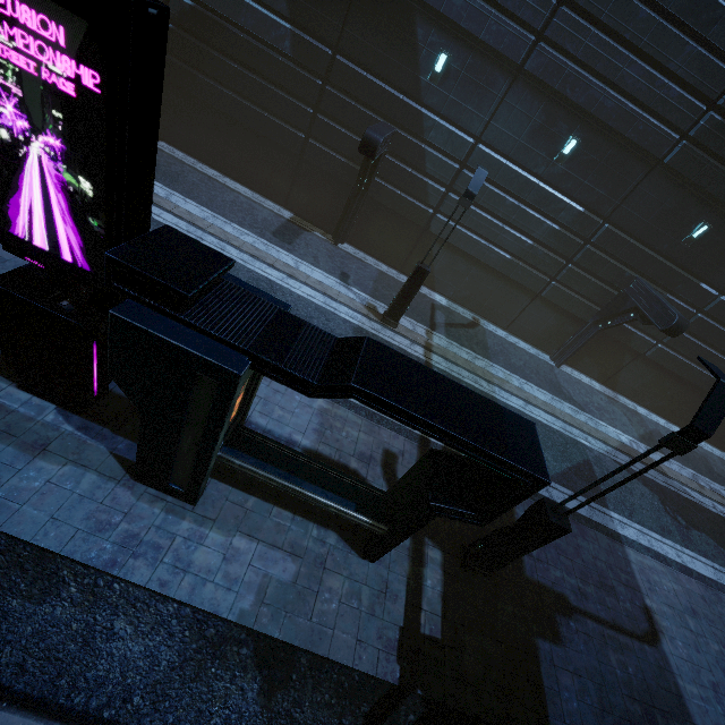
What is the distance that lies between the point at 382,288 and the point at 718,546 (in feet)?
50.3

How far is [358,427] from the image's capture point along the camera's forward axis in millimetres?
9133

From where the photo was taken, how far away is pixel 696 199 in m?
13.5

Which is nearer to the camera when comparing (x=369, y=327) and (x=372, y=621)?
(x=372, y=621)

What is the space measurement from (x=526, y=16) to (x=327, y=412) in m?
13.7

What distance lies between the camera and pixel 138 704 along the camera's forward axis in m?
5.05

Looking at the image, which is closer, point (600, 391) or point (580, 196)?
point (580, 196)

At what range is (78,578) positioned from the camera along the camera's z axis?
5.14m

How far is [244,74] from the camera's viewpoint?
1360 cm

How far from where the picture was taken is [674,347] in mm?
16672

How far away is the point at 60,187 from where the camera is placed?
13.5 ft

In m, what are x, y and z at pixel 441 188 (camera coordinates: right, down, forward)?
(3.18, -7.03, 14.66)

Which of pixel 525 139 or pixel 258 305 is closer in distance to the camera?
pixel 258 305

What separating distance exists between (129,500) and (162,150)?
1509cm

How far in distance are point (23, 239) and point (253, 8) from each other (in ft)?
43.3

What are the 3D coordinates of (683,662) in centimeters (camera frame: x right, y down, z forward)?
(756, 705, 853)

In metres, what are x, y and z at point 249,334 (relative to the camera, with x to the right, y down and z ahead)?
(-1.42, -0.35, 4.55)

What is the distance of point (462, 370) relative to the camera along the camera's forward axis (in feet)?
44.0

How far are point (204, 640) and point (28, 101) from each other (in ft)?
23.2

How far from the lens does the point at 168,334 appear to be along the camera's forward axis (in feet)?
13.5

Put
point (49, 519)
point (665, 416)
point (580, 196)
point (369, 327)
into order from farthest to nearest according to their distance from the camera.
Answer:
point (665, 416) > point (580, 196) > point (369, 327) > point (49, 519)

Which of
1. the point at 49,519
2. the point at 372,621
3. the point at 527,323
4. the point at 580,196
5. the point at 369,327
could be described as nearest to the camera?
the point at 49,519

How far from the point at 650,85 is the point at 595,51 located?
7.08 ft
